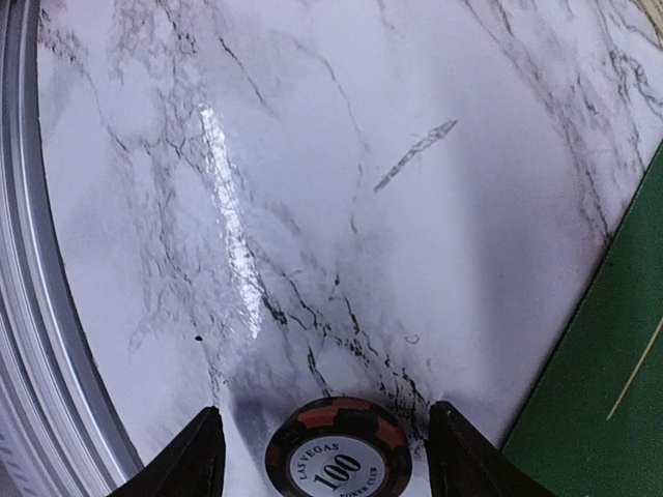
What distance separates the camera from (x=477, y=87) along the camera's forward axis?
8.3 cm

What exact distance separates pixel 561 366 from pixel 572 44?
97 millimetres

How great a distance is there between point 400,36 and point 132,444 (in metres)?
0.166

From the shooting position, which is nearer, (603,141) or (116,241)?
(603,141)

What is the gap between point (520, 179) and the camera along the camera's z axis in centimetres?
8.5

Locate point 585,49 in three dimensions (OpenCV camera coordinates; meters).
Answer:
(0.080, -0.060, 0.077)

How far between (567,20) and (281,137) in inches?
3.79

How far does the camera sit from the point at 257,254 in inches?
3.75

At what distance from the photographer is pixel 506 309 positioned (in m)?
0.089

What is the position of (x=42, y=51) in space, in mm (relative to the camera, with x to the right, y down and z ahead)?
(-113, -78, 98)

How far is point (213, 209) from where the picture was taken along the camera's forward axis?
0.313 feet

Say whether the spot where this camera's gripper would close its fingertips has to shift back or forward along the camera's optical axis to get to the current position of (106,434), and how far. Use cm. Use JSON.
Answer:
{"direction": "forward", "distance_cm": 1.9}

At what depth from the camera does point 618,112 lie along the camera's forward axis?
7.8 centimetres

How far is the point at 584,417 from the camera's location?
0.286 feet

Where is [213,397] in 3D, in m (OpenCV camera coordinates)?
(-0.034, 0.048, 0.102)

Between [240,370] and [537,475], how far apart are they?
4.28 inches

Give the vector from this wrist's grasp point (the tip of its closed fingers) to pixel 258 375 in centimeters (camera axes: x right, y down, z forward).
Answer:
(-2.0, -1.4, 0.6)

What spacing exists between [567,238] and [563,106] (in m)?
0.038

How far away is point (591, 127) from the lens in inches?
3.15

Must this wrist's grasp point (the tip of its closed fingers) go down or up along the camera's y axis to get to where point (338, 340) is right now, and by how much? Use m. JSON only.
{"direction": "up", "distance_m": 0.026}

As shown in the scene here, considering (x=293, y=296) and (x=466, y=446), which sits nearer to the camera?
(x=466, y=446)

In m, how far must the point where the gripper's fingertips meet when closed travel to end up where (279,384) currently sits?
0.019

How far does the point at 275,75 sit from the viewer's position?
0.089 m

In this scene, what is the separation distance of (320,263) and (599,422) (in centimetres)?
11.1

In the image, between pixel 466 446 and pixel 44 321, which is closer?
pixel 466 446
